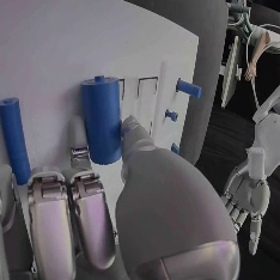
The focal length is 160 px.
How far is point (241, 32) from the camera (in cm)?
109.6
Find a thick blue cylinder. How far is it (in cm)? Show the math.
Position in the image: (102, 117)
Endpoints: (83, 121), (119, 120)
Size in the image = √((119 - 83)² + (121 - 120)²) = 36 px
True size ≈ 3.1 cm
Distance = focal length · true size / size in the image = 160 · 3.1 / 36 = 13.8 cm
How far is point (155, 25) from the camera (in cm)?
18.4
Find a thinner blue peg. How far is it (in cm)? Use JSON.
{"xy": [13, 136], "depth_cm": 8.9}
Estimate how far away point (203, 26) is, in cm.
32.0
